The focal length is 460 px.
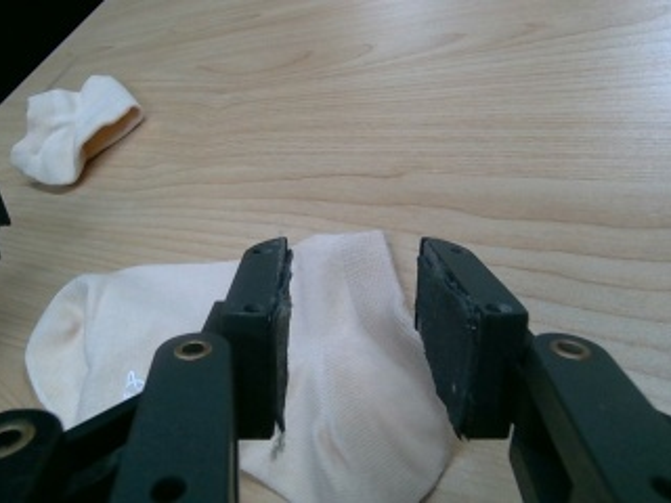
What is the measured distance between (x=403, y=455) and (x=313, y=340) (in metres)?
0.046

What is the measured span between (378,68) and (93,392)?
0.201 metres

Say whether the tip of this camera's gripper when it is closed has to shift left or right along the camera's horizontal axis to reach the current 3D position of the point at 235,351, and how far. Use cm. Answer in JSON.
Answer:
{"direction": "left", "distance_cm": 2.1}

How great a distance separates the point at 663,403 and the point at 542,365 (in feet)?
0.239

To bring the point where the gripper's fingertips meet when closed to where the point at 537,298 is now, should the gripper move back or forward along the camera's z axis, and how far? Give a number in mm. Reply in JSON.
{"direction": "forward", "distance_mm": 27}

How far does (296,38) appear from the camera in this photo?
0.294 metres

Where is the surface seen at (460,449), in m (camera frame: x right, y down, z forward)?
(0.033, 0.053, 0.123)

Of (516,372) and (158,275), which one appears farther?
(158,275)

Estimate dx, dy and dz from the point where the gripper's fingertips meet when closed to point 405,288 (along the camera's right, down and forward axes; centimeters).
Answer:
(1.9, 0.6, 4.5)

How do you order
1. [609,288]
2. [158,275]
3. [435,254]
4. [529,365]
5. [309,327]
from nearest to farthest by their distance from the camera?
[529,365]
[435,254]
[609,288]
[309,327]
[158,275]

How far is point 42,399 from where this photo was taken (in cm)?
18.2

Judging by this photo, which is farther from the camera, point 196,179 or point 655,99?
point 196,179

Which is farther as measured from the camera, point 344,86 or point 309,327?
point 344,86

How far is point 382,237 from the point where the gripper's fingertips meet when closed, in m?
0.058

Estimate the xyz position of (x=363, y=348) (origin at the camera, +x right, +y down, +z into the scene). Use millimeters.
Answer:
(9, 31, 145)

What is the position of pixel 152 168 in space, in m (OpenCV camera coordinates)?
(-0.109, -0.049, 0.267)

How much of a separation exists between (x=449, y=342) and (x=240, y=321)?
3.7 centimetres

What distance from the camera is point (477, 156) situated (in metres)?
0.181

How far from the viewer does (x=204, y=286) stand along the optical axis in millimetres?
189

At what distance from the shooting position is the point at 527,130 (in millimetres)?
179

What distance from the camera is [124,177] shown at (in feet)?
0.897

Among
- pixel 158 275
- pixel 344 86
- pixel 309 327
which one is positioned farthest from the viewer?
pixel 344 86

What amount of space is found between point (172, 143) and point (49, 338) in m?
0.132

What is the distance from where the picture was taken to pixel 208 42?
342 mm

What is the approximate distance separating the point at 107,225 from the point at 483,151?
0.653 ft

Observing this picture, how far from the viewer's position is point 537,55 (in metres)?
0.201

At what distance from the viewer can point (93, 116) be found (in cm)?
29.9
